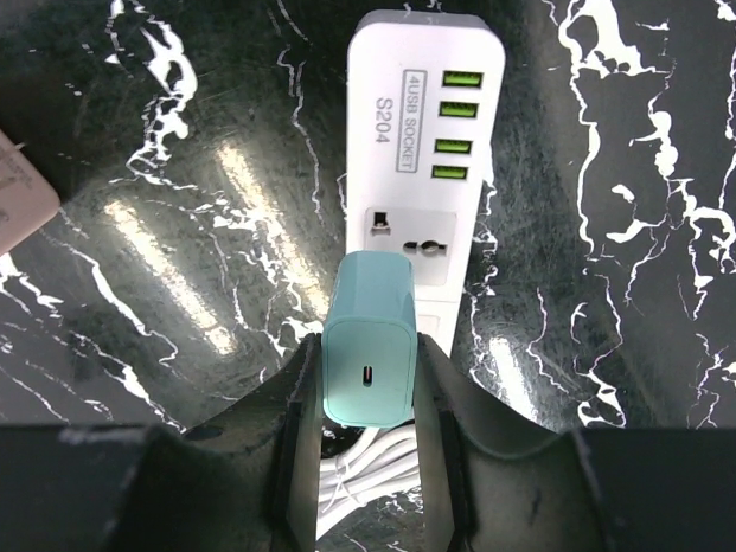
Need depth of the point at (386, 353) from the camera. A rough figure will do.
Roughly 13 cm.

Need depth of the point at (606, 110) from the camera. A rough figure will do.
Roughly 18 cm.

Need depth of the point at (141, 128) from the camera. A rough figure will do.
Roughly 19 cm.

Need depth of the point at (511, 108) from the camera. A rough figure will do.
Roughly 18 cm.

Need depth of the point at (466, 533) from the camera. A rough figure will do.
Roughly 6 cm.

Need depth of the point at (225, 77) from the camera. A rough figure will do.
Roughly 18 cm.

